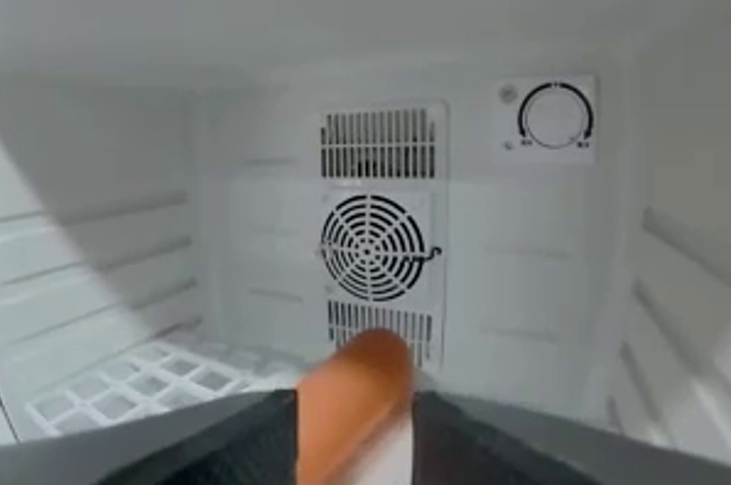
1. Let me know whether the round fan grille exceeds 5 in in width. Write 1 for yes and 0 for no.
0
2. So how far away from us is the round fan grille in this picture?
I'd say 10.4 in.
